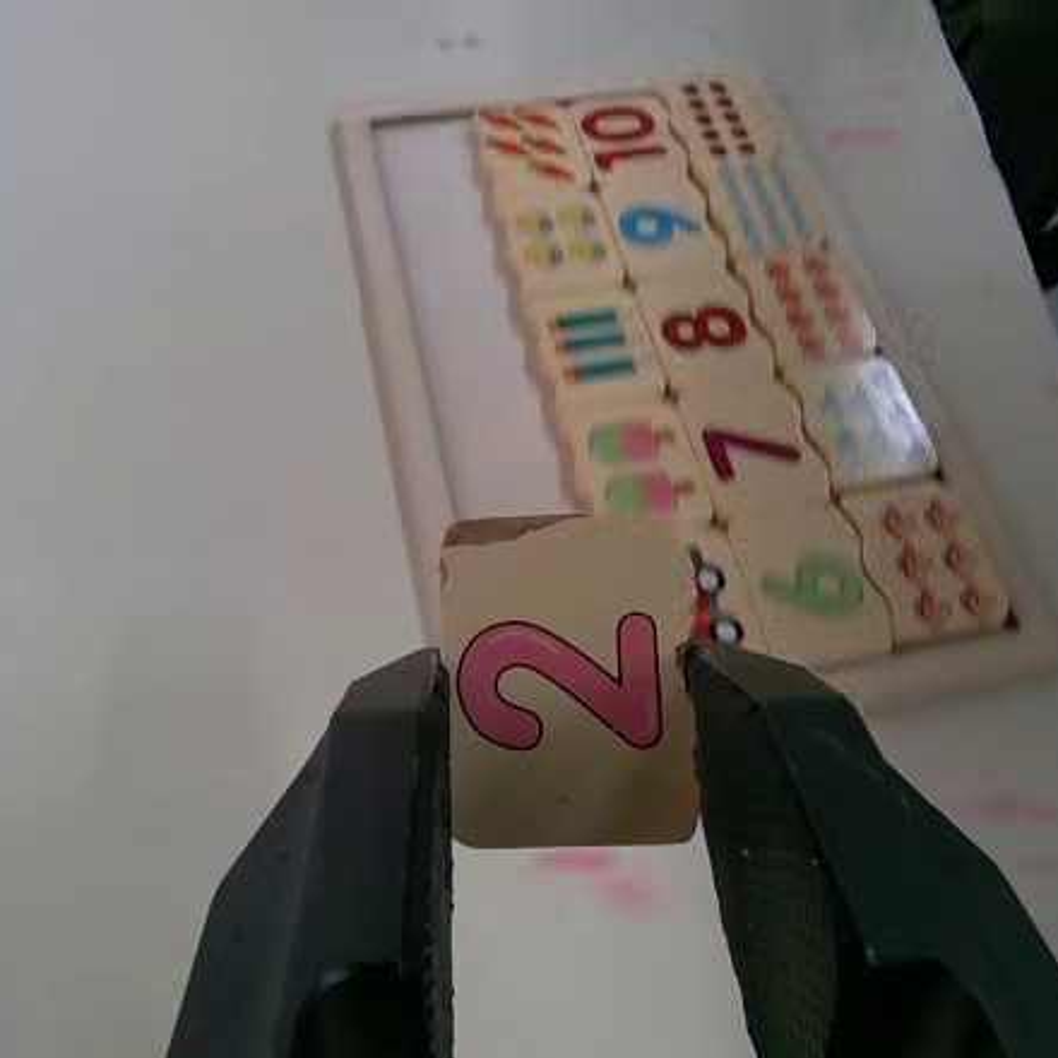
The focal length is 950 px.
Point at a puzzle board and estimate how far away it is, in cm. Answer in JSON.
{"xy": [626, 318], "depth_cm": 23.6}
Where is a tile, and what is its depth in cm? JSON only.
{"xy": [924, 554], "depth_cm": 20.7}
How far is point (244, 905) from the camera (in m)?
0.064
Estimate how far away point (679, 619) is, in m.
0.098
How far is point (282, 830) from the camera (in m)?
0.069
